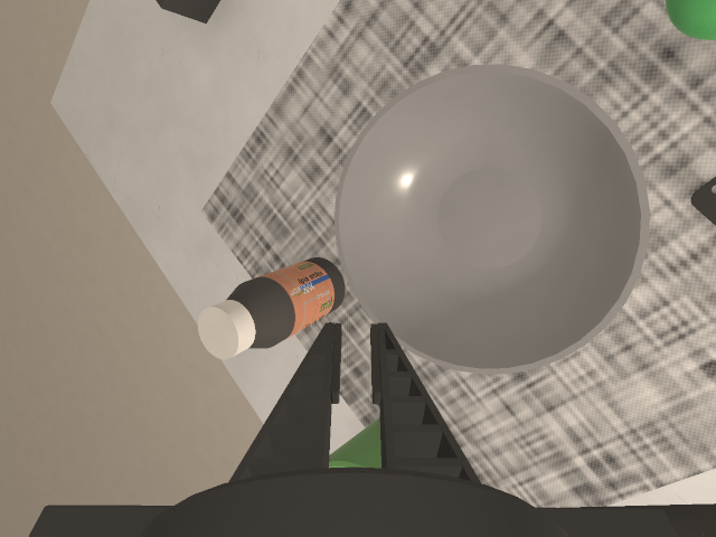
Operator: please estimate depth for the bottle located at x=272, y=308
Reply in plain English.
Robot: It's roughly 24.1 centimetres from the lens.
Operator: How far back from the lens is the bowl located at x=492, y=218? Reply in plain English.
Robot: The camera is 24.2 centimetres from the bowl located at x=492, y=218.
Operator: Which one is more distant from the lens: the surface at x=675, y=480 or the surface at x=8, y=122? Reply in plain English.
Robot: It's the surface at x=8, y=122.
